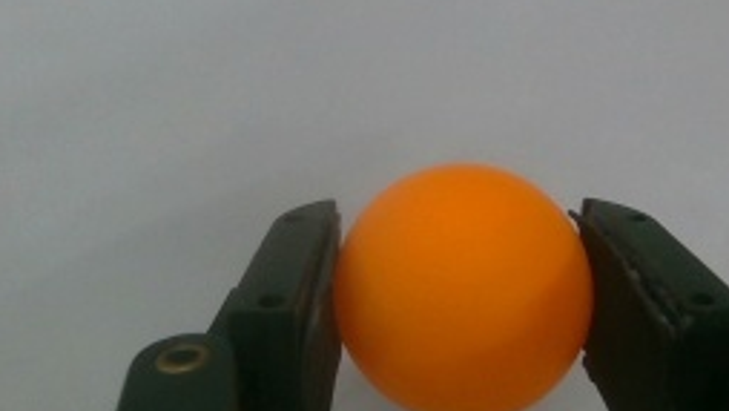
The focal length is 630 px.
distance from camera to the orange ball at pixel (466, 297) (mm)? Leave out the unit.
76

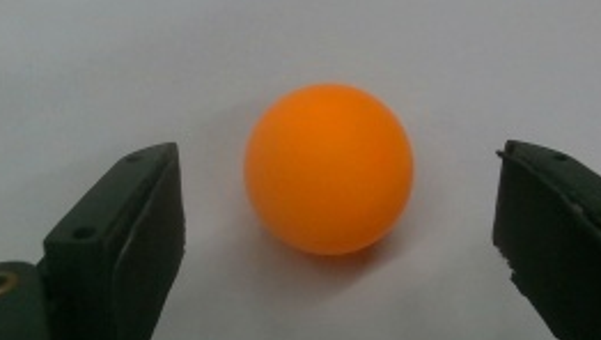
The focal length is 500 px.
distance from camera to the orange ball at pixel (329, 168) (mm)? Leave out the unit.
105

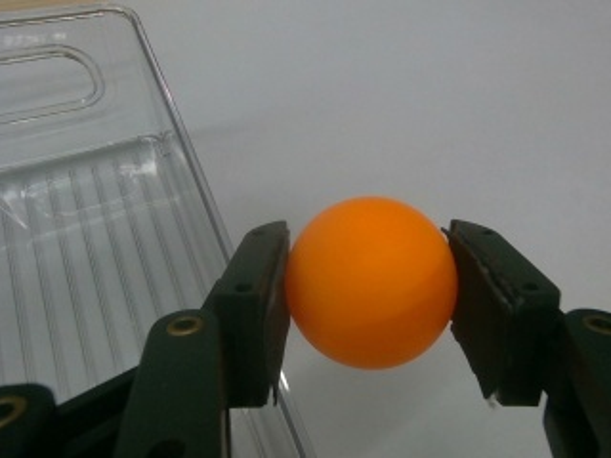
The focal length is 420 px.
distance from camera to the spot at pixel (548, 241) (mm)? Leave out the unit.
223

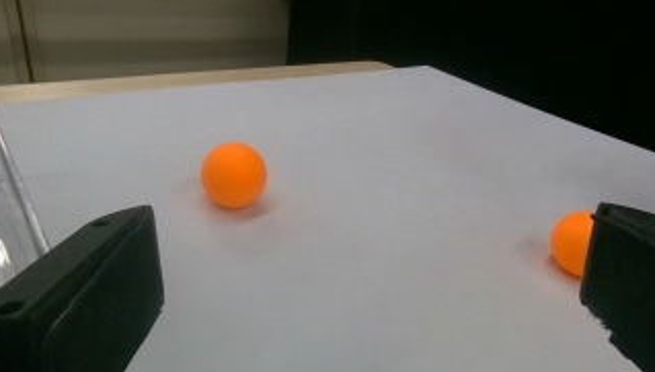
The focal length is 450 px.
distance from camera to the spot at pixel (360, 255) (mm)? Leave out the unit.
259

